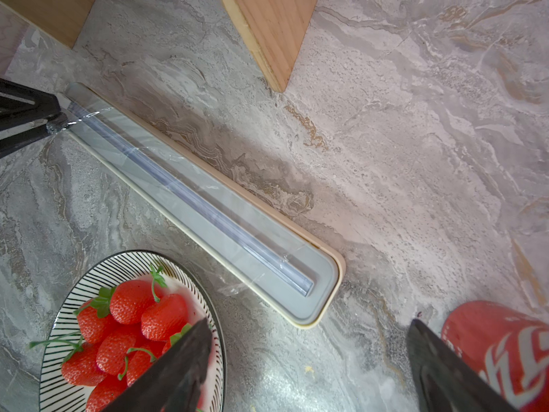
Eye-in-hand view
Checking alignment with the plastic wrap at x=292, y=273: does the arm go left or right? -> Going by the photo, left.
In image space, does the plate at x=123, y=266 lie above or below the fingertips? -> The plate at x=123, y=266 appears above the fingertips in the picture.
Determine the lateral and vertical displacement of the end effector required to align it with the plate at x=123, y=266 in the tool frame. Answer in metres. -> You'd move 0.190 m left and 0.075 m down.
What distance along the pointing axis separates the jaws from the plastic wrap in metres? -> 0.063 m more.
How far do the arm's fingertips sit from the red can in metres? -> About 0.096 m.
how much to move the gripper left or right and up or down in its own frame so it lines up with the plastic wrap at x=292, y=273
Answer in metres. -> You'd move 0.010 m left and 0.028 m down.
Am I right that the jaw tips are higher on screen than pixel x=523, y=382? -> Yes.
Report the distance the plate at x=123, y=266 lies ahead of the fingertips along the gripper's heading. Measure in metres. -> It's 0.121 m.
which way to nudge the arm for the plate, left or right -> From what I can see, left.
